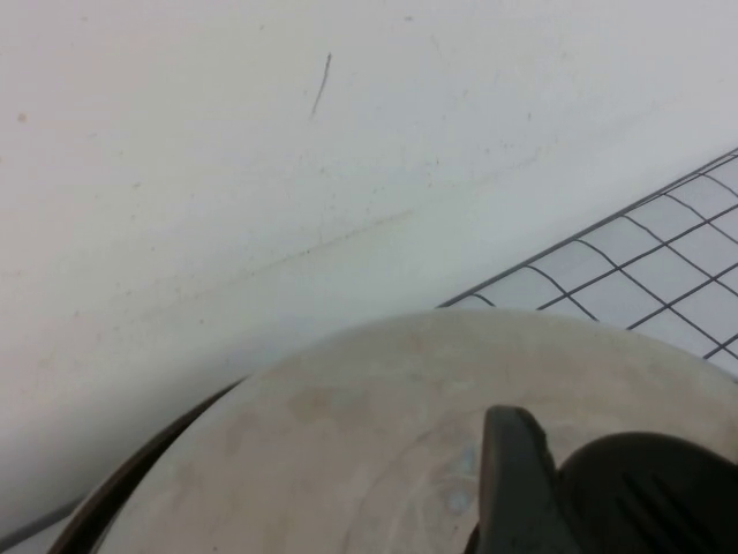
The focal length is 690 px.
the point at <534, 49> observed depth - 39.8 centimetres.
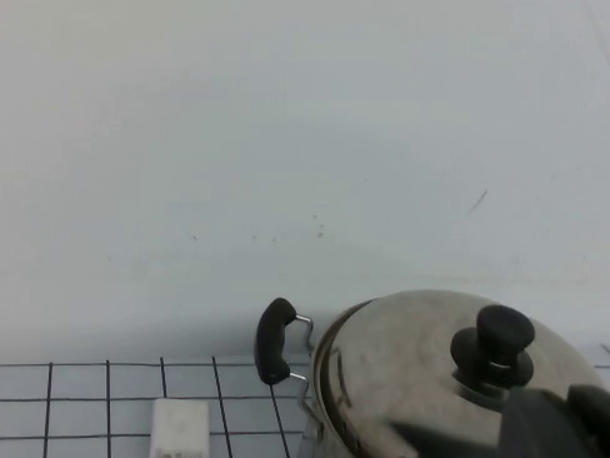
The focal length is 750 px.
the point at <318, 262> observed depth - 68.4 centimetres.
